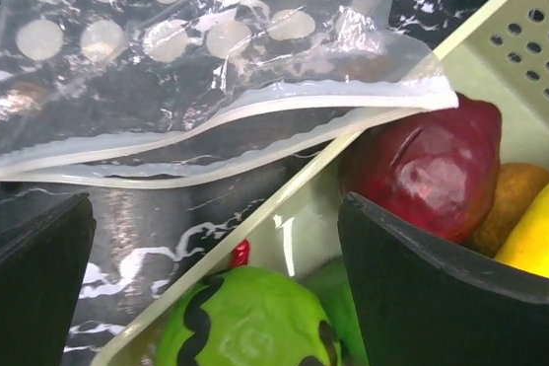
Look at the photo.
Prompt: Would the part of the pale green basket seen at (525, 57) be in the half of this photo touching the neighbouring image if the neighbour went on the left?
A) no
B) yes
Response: A

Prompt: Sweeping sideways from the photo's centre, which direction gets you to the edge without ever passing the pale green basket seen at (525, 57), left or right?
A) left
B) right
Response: A

